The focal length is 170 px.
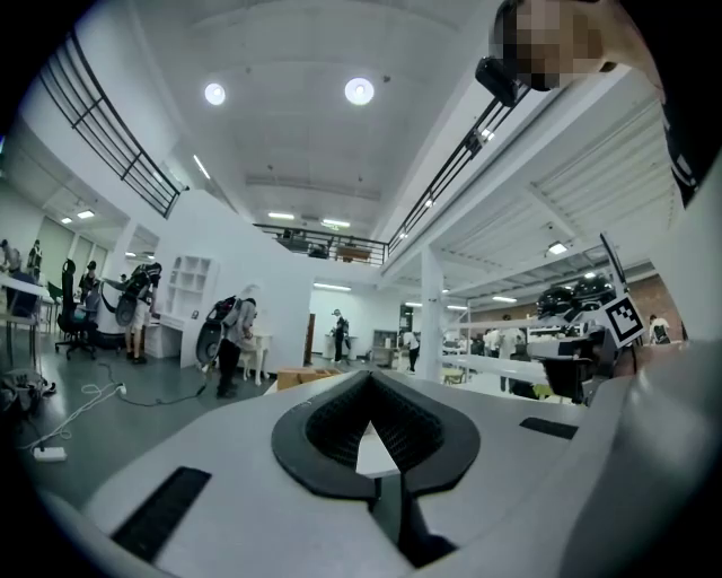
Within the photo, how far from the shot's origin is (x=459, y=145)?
6.572ft

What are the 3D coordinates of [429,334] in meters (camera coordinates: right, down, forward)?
(0.866, 0.633, 2.212)

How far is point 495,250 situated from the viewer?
2855mm

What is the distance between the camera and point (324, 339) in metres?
5.195

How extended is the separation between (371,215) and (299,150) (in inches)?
158.06

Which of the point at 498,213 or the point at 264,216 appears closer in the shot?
the point at 498,213

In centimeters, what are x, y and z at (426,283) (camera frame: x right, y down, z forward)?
(90.6, -6.7, 244.6)

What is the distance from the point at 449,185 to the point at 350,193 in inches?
209.42

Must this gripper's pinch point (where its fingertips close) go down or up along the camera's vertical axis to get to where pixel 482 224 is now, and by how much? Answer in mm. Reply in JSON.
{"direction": "up", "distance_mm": 1037}

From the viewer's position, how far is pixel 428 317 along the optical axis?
229.0 cm

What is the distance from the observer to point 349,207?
23.296 ft

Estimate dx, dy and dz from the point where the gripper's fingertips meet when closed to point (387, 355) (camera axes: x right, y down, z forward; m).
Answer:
(0.709, 2.148, 5.288)

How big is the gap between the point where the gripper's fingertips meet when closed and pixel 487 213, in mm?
2360

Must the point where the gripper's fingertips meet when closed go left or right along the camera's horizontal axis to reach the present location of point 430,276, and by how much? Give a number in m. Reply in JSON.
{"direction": "right", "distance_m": 0.940}

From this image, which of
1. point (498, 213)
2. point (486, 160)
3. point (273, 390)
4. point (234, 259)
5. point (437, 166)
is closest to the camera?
point (273, 390)

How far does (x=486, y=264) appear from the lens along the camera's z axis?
3351 millimetres

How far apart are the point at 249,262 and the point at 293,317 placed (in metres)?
1.350

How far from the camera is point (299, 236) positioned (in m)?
5.020

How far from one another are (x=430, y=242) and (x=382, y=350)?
4.019 m

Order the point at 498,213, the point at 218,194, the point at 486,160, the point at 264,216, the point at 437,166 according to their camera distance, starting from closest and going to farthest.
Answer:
the point at 486,160
the point at 498,213
the point at 437,166
the point at 218,194
the point at 264,216

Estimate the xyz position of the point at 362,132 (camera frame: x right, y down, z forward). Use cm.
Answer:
(-8.7, -438.9, 381.9)

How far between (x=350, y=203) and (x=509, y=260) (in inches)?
242.11

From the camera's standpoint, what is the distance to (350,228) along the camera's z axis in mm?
8246

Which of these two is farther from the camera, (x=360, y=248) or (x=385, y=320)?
(x=385, y=320)

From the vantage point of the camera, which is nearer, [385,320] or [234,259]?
[234,259]

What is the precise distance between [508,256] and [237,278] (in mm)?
5449

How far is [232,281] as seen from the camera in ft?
8.701
